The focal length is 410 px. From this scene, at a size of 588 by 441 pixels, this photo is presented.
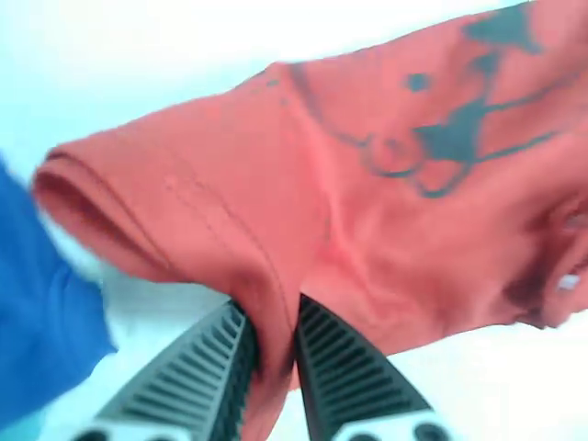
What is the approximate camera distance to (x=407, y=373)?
21.3cm

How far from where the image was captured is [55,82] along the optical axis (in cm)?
19.4

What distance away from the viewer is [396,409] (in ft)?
0.269

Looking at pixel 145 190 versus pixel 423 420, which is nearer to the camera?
pixel 423 420

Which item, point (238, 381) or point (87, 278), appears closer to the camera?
point (238, 381)

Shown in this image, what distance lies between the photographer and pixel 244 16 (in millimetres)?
183

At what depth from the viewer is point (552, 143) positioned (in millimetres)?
161

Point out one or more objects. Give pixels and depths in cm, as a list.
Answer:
- red shirt [367, 201]: 17.1 cm
- blue shirt [38, 313]: 18.4 cm

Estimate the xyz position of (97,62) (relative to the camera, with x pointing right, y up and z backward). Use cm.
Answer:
(-9.0, 7.3, -19.1)

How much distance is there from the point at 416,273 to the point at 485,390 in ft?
0.284

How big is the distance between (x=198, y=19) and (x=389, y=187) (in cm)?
11.2

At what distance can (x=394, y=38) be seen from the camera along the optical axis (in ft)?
0.594

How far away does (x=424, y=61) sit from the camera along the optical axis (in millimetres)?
162

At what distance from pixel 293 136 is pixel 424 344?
0.367 feet

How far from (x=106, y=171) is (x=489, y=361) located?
0.644 ft

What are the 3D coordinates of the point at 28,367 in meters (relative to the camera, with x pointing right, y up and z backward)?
(-0.124, -0.068, -0.192)

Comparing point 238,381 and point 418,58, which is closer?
point 238,381

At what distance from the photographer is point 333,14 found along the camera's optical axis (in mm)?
181
